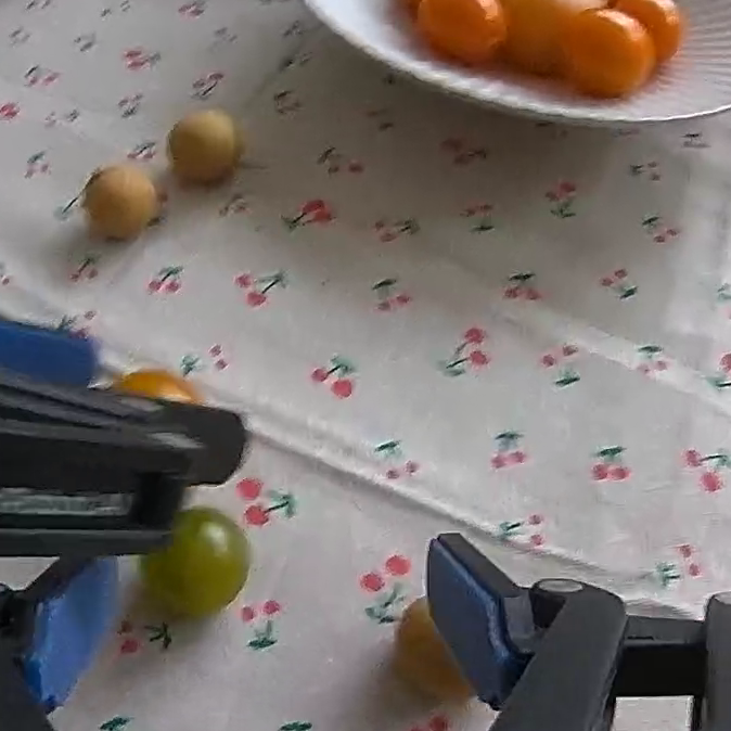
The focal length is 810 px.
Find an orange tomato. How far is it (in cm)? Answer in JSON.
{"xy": [461, 15], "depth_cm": 27.3}
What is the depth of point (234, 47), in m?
0.34
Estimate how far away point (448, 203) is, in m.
0.28
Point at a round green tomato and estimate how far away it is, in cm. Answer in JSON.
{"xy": [196, 574], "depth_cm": 19.3}
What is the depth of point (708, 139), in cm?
28.6
